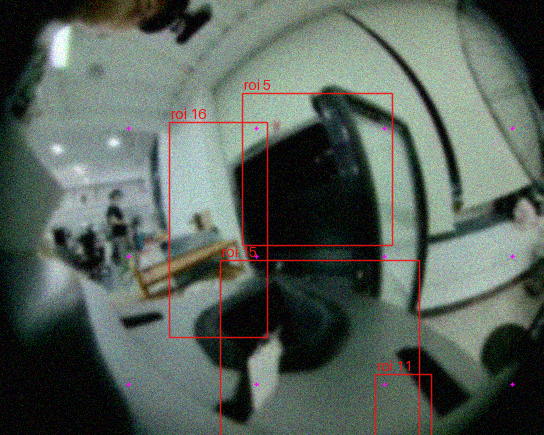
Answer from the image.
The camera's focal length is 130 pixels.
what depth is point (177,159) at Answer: approx. 1.63 metres
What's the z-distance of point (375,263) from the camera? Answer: approx. 0.18 metres
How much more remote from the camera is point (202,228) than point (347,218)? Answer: approx. 0.75 metres
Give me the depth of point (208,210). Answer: approx. 1.24 metres
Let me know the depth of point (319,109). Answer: approx. 0.22 metres
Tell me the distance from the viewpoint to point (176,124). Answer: approx. 1.59 metres
